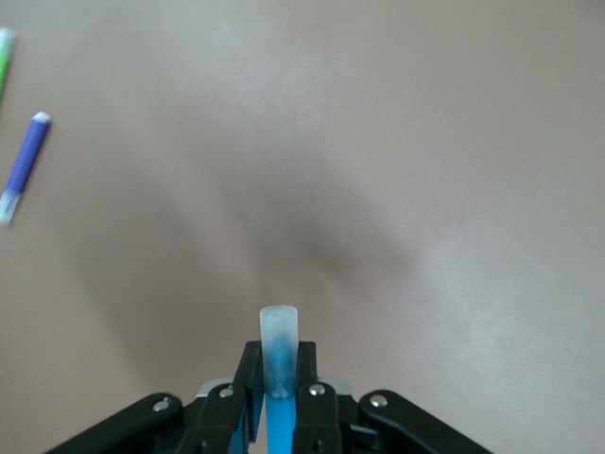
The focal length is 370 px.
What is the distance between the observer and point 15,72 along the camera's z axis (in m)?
0.452

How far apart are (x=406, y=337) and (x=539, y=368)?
10.2 cm

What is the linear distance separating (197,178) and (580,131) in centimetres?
34.5

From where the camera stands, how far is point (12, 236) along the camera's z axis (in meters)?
0.424

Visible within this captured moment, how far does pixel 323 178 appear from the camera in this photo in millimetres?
342

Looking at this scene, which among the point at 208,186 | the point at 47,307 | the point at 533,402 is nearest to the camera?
the point at 533,402

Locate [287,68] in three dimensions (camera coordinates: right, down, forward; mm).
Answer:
(-17, -159, 363)

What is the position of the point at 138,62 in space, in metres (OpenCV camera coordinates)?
(-0.187, -0.186, 0.408)

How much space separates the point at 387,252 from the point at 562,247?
0.451ft

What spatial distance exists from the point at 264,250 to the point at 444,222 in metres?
0.164

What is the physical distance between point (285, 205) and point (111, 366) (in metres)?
0.246

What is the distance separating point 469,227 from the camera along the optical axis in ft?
1.007

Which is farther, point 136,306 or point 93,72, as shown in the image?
point 93,72

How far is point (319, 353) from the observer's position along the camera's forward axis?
325mm

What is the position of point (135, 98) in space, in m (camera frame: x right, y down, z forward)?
(-0.188, -0.144, 0.404)

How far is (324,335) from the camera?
326 millimetres

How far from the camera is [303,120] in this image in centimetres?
35.3

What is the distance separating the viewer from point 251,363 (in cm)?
14.0

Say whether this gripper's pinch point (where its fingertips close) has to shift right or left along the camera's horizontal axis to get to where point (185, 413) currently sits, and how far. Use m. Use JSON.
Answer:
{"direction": "left", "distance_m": 0.026}

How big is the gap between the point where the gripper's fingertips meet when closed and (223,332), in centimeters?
20.1

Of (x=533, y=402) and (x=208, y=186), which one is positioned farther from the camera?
(x=208, y=186)

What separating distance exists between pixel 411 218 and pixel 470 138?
8.6 centimetres

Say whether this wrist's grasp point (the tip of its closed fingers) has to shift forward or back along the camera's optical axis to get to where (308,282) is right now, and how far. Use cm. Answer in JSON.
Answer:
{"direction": "forward", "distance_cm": 17.1}

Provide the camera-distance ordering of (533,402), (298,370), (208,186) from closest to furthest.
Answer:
(298,370) < (533,402) < (208,186)

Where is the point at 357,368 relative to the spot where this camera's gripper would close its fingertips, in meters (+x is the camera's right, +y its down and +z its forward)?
(0.057, 0.061, 0.152)

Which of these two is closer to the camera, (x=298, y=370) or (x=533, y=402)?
(x=298, y=370)

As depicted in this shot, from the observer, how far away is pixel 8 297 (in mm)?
416
